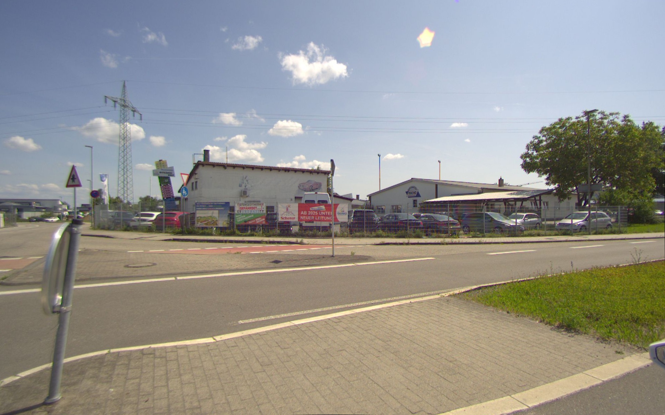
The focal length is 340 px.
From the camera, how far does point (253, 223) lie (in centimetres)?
1970

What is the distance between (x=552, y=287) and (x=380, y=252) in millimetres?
6100

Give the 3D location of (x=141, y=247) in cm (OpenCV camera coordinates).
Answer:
(-713, 133, 1259)

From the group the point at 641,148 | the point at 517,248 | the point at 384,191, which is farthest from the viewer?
the point at 384,191

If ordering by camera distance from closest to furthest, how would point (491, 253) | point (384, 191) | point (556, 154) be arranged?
point (491, 253) < point (556, 154) < point (384, 191)

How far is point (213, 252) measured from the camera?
35.7 ft

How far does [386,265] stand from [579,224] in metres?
21.1

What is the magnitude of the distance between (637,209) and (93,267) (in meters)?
43.4

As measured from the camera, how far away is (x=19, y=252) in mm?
10857

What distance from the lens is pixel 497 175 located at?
51517 millimetres

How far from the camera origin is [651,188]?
47.3 m

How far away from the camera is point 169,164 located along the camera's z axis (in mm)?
41218

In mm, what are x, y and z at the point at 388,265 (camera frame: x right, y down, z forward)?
(1446, 1427, 9158)

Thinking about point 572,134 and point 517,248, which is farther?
point 572,134

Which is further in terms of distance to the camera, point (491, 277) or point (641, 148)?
point (641, 148)

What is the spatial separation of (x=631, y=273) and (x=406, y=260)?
16.8ft

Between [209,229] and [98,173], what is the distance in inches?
1466

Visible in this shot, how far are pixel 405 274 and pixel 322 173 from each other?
105 feet

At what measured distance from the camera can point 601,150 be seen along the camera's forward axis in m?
31.9

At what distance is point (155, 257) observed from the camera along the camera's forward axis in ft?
32.1

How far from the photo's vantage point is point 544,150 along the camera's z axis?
37.1 m

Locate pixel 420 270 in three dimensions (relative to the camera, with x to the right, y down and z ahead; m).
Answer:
(2.08, 1.41, 8.28)
